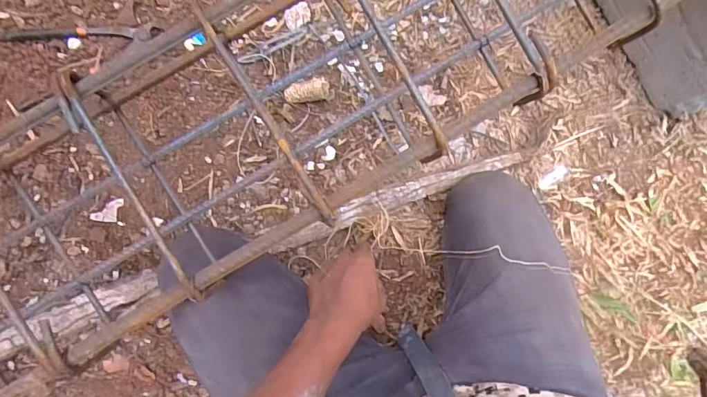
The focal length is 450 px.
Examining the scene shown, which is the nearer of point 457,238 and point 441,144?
point 441,144

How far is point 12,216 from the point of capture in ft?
2.239

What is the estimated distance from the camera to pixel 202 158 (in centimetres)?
67.5

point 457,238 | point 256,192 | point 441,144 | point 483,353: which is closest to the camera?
point 441,144

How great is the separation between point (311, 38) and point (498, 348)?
1.689 feet

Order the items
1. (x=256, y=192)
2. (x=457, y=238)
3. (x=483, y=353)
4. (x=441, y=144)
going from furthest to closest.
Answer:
(x=256, y=192), (x=457, y=238), (x=483, y=353), (x=441, y=144)

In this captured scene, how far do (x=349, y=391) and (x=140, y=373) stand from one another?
37.0 cm

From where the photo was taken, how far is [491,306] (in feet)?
1.662

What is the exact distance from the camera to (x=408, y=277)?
713 mm

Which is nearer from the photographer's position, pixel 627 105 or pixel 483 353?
pixel 483 353

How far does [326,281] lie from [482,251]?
203 mm

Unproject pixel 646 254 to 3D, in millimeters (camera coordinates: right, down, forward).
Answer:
(476, 92, 732)

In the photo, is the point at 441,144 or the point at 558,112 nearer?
the point at 441,144

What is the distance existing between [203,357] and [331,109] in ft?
1.315

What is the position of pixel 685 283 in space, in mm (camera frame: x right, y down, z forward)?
(536, 137, 728)

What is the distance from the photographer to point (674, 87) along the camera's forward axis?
27.00 inches

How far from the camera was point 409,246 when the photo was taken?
0.705 m

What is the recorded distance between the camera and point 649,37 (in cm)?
67.7

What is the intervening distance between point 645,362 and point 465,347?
43.1 cm

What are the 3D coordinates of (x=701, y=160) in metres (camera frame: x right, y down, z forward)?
(0.568, -0.063, 0.737)

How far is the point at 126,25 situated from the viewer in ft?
2.228

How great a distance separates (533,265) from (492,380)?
151 mm

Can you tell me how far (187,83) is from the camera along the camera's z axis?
68.7cm
